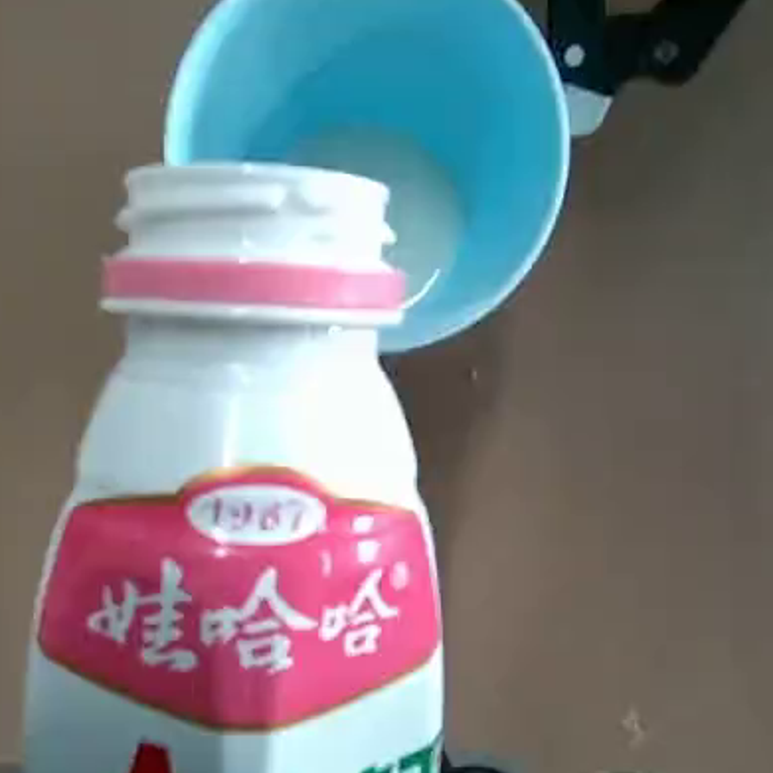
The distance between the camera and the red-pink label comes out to 85 mm.
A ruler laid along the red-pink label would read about 50 mm.
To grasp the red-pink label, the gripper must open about 28 mm.
